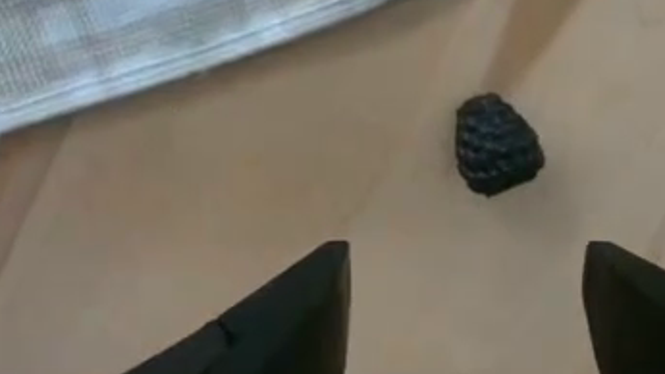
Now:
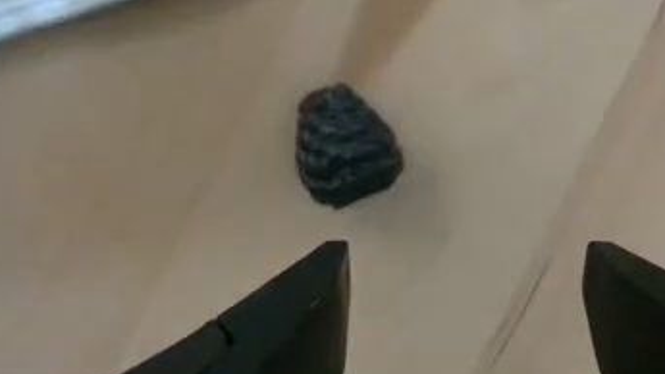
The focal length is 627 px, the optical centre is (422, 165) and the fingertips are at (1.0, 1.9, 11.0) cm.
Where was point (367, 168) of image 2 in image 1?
[518, 161]
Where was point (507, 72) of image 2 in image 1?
[628, 83]
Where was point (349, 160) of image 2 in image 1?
[504, 154]
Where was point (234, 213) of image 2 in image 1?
[403, 199]
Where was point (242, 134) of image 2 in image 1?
[411, 133]
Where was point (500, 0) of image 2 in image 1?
[621, 23]
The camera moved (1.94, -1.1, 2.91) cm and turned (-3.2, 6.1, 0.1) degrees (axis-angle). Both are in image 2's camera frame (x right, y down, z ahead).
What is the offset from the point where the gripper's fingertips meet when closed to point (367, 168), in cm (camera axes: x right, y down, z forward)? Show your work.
In image 1: (518, 161)
Lens distortion: small
Corrected for the turn = (518, 161) rotated by (3.2, -6.1, -0.1) degrees = (451, 126)
Parallax in x = 451 - 367 = 84 px
Pixels from centre = 451 - 422 = 29 px
Depth = (focal length * move right - pixels from centre * move ahead) / parallax = (627 * 1.94 - 29 * 2.91) / 84 = (1216.38 - 84.39) / 84 = 1131.99 / 84 = 13.5 cm
Right of the camera = (x - centre x) * depth / focal length = (367 - 422) * 13.5 / 627 = -1.2 cm
Down from the camera = (y - centre y) * depth / focal length = (168 - 165) * 13.5 / 627 = 0.1 cm
From the fingertips = (right, down, depth) - fingertips = (-1.2, 0.1, 13.5) - (1.0, 1.9, 11.0) = (-2.2, -1.8, 2.5) cm
If I closed now, would that point be between the fingertips? no
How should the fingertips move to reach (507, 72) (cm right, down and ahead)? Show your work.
In image 1: (628, 83)
Lens distortion: small
Corrected for the turn = (628, 83) rotated by (3.2, -6.1, -0.1) degrees = (558, 50)
Parallax in x = 558 - 507 = 51 px
Pixels from centre = 558 - 422 = 136 px
Depth = (focal length * move right - pixels from centre * move ahead) / parallax = (627 * 1.94 - 136 * 2.91) / 51 = (1216.38 - 395.76) / 51 = 820.62 / 51 = 16.1 cm
Right of the camera = (x - centre x) * depth / focal length = (507 - 422) * 16.1 / 627 = 2.2 cm
Down from the camera = (y - centre y) * depth / focal length = (72 - 165) * 16.1 / 627 = -2.4 cm
From the fingertips = (right, down, depth) - fingertips = (2.2, -2.4, 16.1) - (1.0, 1.9, 11.0) = (1.2, -4.3, 5.1) cm
If I closed now, would that point be between the fingertips? no
